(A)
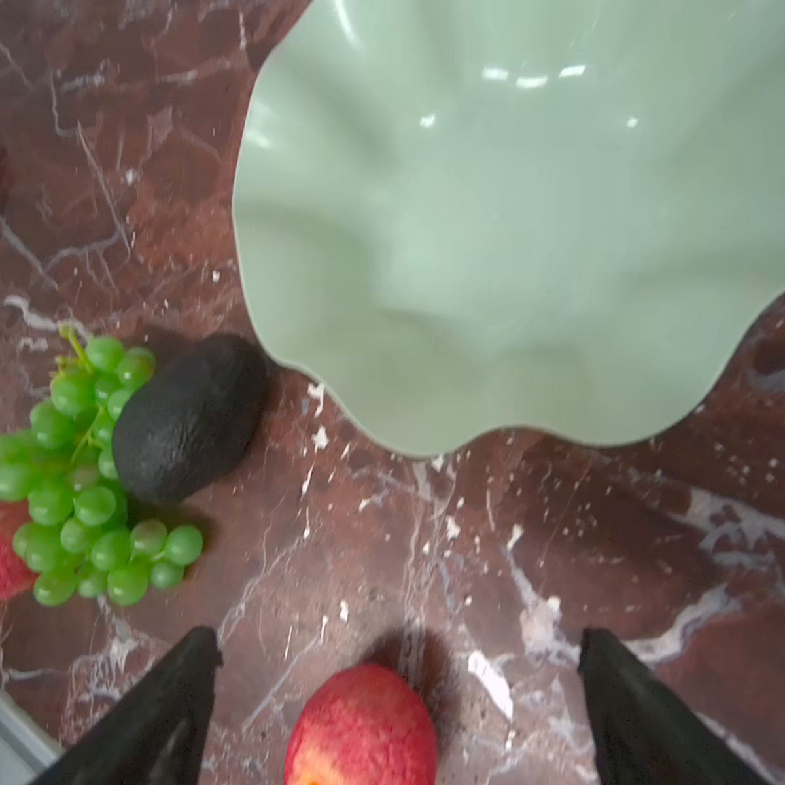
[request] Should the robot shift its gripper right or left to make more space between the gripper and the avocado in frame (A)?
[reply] right
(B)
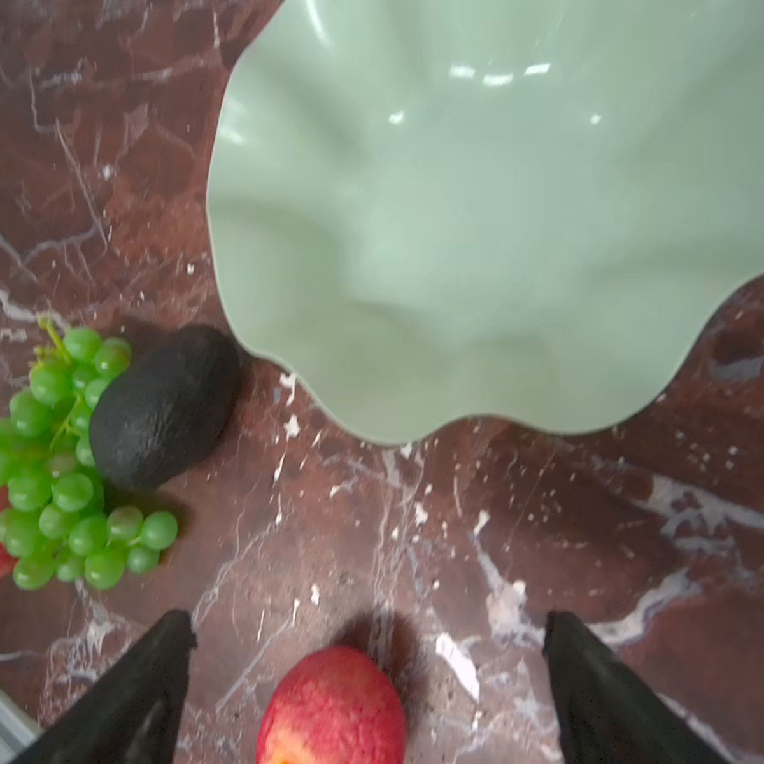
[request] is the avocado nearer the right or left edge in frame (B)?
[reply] left
